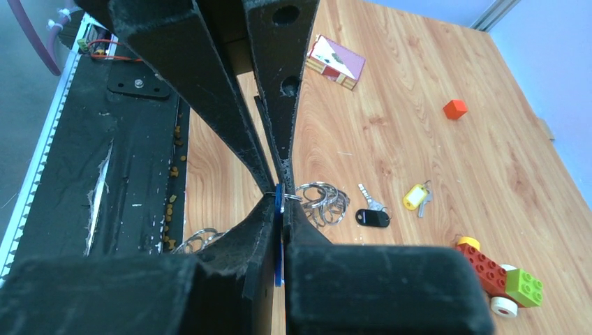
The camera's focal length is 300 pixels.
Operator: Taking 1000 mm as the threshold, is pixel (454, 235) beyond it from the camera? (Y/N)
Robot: N
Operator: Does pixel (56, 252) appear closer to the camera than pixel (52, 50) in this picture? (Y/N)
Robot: Y
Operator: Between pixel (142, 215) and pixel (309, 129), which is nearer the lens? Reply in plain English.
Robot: It's pixel (142, 215).
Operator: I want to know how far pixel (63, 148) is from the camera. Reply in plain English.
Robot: Its depth is about 307 mm.
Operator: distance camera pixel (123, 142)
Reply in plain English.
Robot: About 331 mm.
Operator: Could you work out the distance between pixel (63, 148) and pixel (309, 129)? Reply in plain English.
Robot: Estimated: 289 mm.
